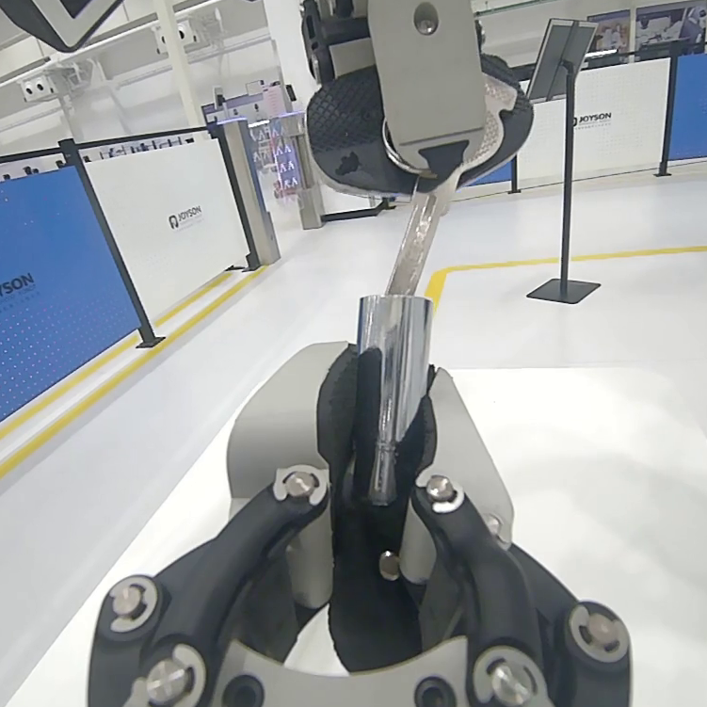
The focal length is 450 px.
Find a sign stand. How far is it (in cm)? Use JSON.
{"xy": [565, 43], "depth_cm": 187.2}
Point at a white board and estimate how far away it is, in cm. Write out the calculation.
Pixel: (168, 202)
Opposite edges: (150, 151), (204, 282)
Size in the image = √((204 − 150)² + (282 − 151)²) = 142 px
Actual size ≈ 93.3 cm
Distance = focal length × actual size ÷ size in the image = 450 × 93.3 ÷ 142 = 295.7 cm
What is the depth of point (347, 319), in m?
2.591
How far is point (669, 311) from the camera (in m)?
2.007
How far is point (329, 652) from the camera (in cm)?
35.0
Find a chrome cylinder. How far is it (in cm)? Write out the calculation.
Pixel: (393, 323)
Opposite edges: (383, 505), (397, 296)
Size in the image = √((397 − 383)² + (505 − 296)²) = 209 px
Actual size ≈ 4.8 cm
Distance = focal length × actual size ÷ size in the image = 450 × 4.8 ÷ 209 = 10.3 cm
